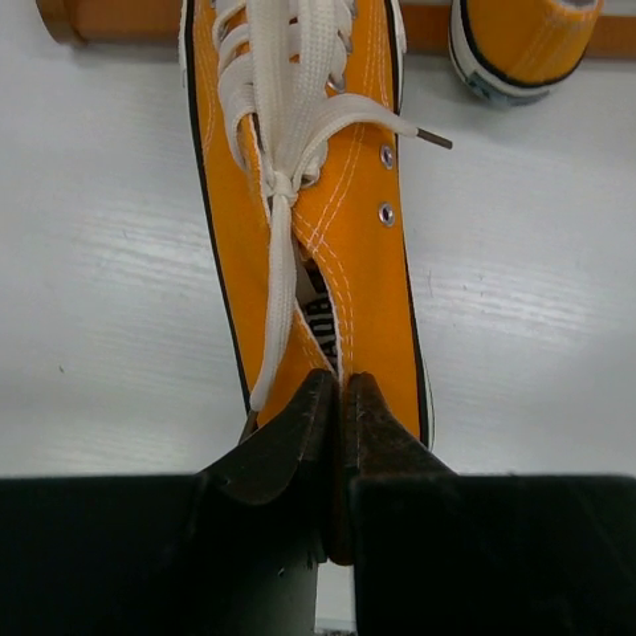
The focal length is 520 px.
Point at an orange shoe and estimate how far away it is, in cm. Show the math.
Position in the image: (514, 49)
Edge pixels: (451, 53), (583, 53)
Size in the image = 583 - 451 = 132 px
Physical size: about 6.0 cm
Distance = focal length * physical size / size in the image = 520 * 6.0 / 132 = 23.6 cm
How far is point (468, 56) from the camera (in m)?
0.239
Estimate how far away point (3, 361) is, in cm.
24.5
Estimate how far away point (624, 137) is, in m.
0.303
